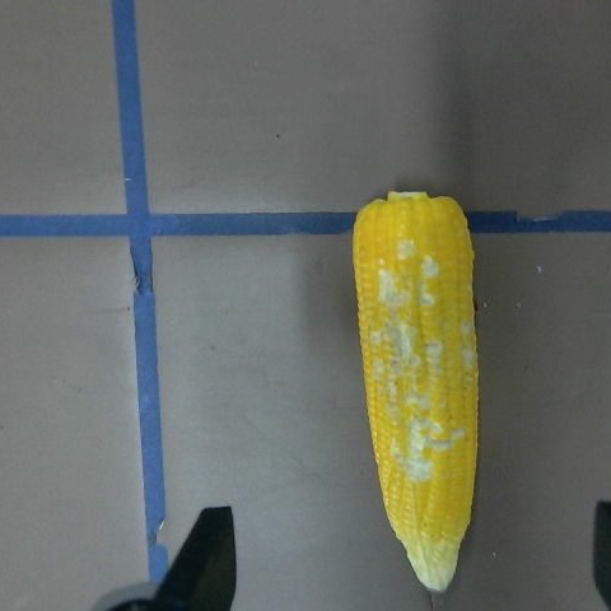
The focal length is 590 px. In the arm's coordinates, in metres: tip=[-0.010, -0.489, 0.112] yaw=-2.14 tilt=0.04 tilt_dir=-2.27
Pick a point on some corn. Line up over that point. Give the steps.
Corn: at (413, 253)
Where the gripper would land: (386, 418)
Gap right in the image ≈ 0.011 m
Gap up in the image ≈ 0.070 m
Image right, in the arm's axes = (cos(yaw), sin(yaw)) = (cos(-2.14), sin(-2.14)) = (-0.539, -0.842)
Image up, in the arm's axes = (-sin(yaw), cos(yaw)) = (0.842, -0.539)
Move = gap right × image right + gap up × image up = 0.011 × (-0.539, -0.842) + 0.070 × (0.842, -0.539) = (0.053, -0.047) m
New position = tip + move = (-0.010, -0.489) + (0.053, -0.047) = (0.043, -0.536) m
Length of the move = √(0.053² + (-0.047)²) = 0.071 m
Lined up to begin with (within 0.02 m)? 0.071 ≥ 0.02, so no
